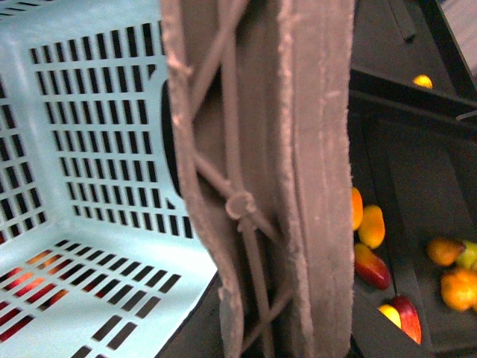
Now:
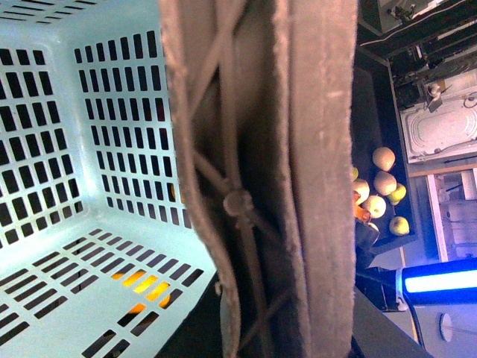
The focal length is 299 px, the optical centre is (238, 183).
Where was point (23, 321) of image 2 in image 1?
out of view
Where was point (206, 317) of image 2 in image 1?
on the gripper
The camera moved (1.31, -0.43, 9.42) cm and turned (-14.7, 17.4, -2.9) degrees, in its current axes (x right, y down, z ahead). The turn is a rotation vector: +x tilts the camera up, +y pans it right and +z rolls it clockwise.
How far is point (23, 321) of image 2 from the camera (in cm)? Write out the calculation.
In image 1: out of view, so can't triangulate
Estimated depth ~ 22.8 cm
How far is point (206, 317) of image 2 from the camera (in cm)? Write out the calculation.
In image 1: it moves with the camera, so can't triangulate
Estimated depth ~ 7.8 cm
